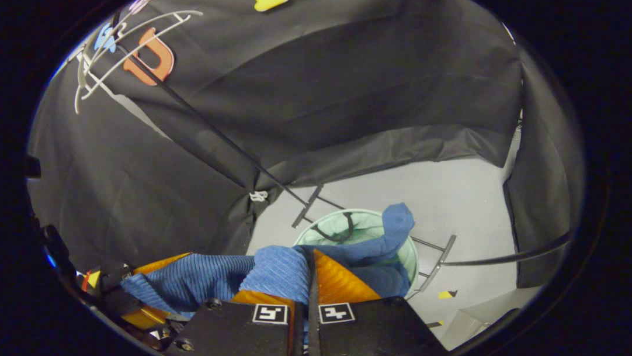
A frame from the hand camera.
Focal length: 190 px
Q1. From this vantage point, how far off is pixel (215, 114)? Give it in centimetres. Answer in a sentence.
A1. Seen from the camera, pixel (215, 114) lies at a depth of 71.0 centimetres.

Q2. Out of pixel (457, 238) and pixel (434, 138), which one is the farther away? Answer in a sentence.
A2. Comparing pixel (434, 138) and pixel (457, 238), the more distant object is pixel (434, 138).

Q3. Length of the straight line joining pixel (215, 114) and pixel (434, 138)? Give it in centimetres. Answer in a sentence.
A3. The Euclidean distance from pixel (215, 114) to pixel (434, 138) measures 110.4 centimetres.

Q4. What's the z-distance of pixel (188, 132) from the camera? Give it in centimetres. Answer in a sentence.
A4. The range from the camera to pixel (188, 132) is 79.0 centimetres.

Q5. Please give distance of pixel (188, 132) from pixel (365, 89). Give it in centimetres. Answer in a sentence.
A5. Pixel (188, 132) and pixel (365, 89) are 84.6 centimetres apart.

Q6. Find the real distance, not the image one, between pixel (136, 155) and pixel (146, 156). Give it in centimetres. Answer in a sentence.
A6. The actual distance between pixel (136, 155) and pixel (146, 156) is close to 5.2 centimetres.

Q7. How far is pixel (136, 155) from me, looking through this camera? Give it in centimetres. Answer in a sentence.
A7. From the viewpoint of this photo, pixel (136, 155) is 57.3 centimetres away.

